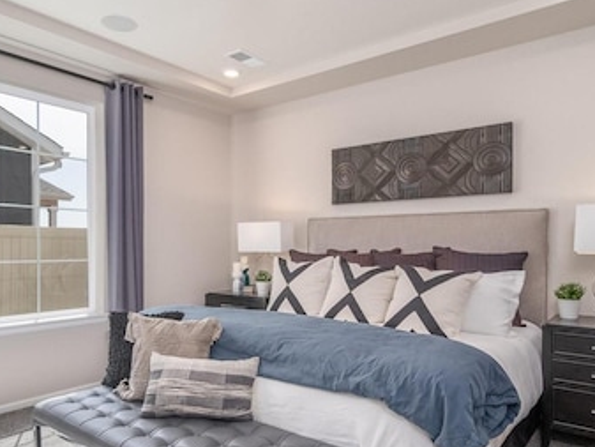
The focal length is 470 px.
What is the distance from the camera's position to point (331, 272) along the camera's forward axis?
10.7 ft

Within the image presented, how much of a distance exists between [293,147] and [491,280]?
2.37 m

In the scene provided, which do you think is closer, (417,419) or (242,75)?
(417,419)

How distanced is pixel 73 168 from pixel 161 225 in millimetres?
878

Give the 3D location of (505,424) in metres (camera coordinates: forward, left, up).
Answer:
(1.99, -0.88, -0.86)

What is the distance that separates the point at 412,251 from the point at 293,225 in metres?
1.25

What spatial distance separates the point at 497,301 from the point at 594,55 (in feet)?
5.66

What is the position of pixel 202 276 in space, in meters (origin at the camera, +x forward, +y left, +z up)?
(4.66, 0.95, -0.54)

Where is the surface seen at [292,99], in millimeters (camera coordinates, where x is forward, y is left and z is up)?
(4592, 54, 1171)

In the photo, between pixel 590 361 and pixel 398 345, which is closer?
pixel 398 345

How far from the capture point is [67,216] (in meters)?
3.77

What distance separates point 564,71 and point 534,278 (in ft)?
4.52

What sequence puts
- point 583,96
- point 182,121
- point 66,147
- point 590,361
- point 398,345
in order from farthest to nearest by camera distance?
1. point 182,121
2. point 66,147
3. point 583,96
4. point 590,361
5. point 398,345

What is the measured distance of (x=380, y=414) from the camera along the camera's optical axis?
1761 mm

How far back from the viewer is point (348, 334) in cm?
224

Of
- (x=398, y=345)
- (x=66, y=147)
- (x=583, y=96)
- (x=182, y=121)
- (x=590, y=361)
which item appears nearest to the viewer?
(x=398, y=345)

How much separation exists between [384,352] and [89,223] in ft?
9.44

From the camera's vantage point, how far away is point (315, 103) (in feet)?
14.6

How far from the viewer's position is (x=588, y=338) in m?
2.56

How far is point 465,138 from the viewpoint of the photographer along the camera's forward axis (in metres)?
3.51

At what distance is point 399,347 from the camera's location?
6.55ft

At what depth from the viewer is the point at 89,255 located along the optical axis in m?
3.87

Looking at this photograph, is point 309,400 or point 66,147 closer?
point 309,400
